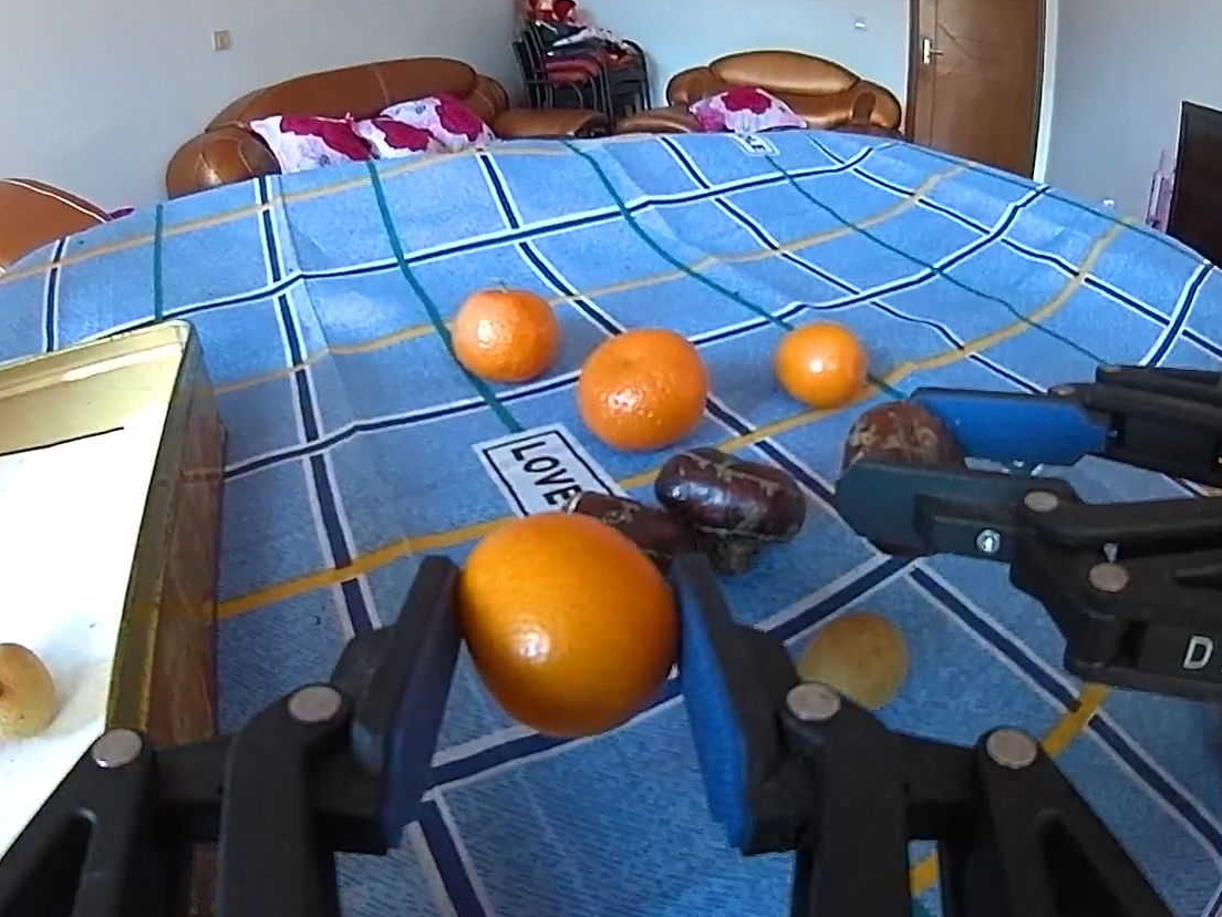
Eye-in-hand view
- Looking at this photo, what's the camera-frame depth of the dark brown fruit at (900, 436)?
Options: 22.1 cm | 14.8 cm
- 14.8 cm
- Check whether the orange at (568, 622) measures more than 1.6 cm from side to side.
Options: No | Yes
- Yes
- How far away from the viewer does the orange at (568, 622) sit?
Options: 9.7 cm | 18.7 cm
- 9.7 cm
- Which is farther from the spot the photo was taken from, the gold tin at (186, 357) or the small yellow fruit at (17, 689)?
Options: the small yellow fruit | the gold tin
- the gold tin
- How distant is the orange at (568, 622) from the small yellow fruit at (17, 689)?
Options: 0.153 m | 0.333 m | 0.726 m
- 0.153 m
